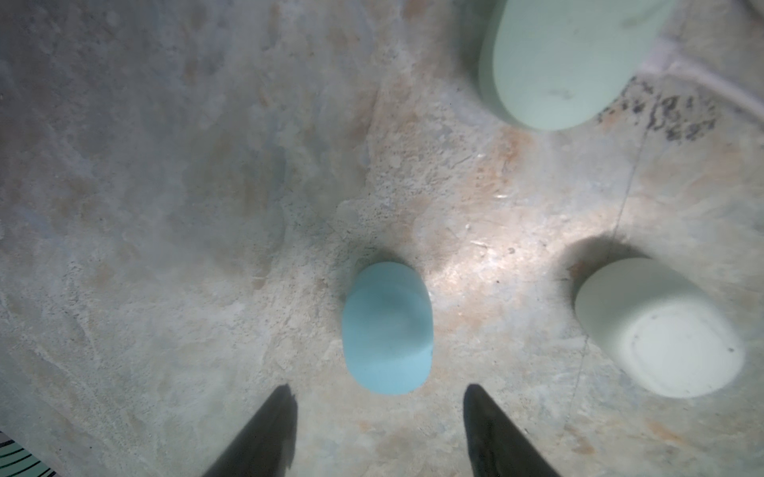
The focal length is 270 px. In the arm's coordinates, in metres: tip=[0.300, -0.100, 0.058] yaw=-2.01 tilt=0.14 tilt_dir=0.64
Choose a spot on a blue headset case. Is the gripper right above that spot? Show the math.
Blue headset case: pixel (387, 330)
Going straight down, the gripper lands at: (384, 341)
Error right in the image ≈ 0.001 m
Error up in the image ≈ 0.006 m
Image right, in the arm's axes = (cos(yaw), sin(yaw)) = (cos(-2.01), sin(-2.01)) = (-0.425, -0.905)
Image up, in the arm's axes = (-sin(yaw), cos(yaw)) = (0.905, -0.425)
Move = error right · image right + error up · image up = 0.001 · (-0.425, -0.905) + 0.006 · (0.905, -0.425) = (0.005, -0.003) m
New position = tip + move = (0.300, -0.100) + (0.005, -0.003) = (0.305, -0.103) m
Distance to move = √(0.005² + (-0.003)²) = 0.006 m
Lined up (within 0.02 m)? 0.006 < 0.02, so yes
